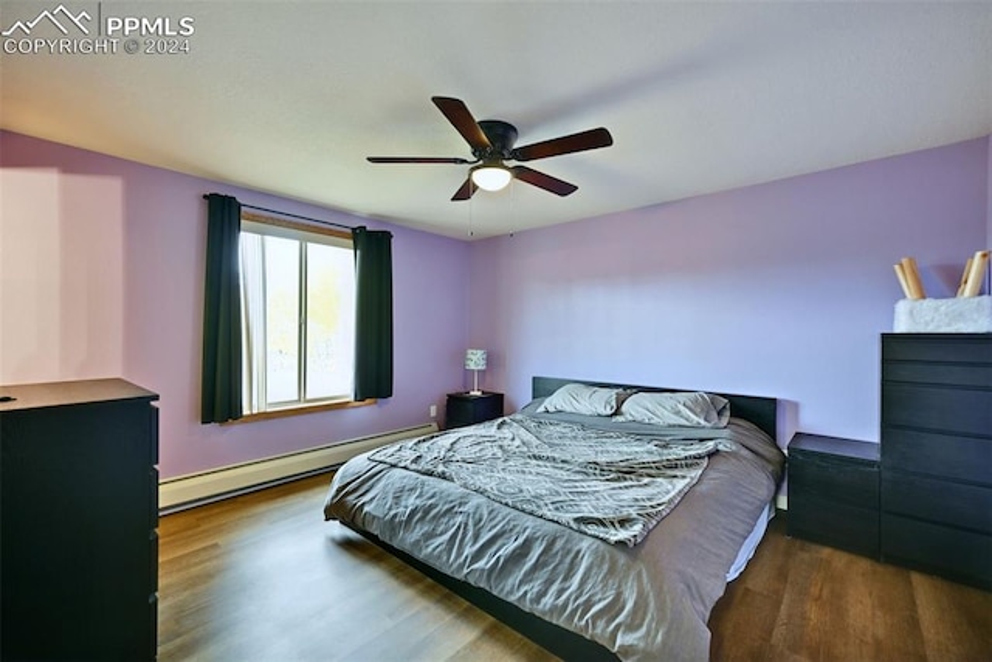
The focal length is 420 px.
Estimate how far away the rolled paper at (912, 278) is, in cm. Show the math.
Edge pixels: (903, 257), (916, 300)
Real size ≈ 26.3 cm
Size in pixels = √((916 - 903)² + (300 - 257)²) = 45 px
Depth = focal length × real size / size in pixels = 420 × 26.3 / 45 = 245.5 cm
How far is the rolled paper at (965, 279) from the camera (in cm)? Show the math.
Edge pixels: (970, 256), (958, 297)
Real size ≈ 23.7 cm
Size in pixels = √((970 - 958)² + (297 - 256)²) = 43 px
Depth = focal length × real size / size in pixels = 420 × 23.7 / 43 = 231.5 cm
